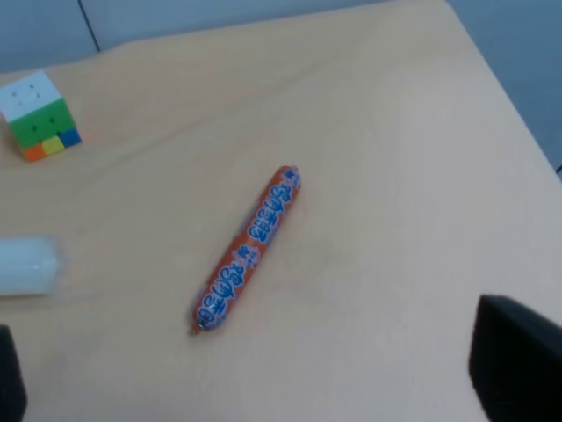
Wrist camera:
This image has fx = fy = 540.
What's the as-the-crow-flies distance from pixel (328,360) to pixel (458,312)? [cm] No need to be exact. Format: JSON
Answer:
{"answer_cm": 11}
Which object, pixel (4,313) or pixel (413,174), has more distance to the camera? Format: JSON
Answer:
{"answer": "pixel (413,174)"}
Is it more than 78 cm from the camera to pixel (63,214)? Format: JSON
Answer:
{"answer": false}
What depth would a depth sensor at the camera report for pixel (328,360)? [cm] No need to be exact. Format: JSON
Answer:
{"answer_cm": 40}
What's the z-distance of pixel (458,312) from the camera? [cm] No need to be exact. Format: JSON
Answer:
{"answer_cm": 42}
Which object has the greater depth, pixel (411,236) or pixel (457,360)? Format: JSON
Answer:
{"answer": "pixel (411,236)"}
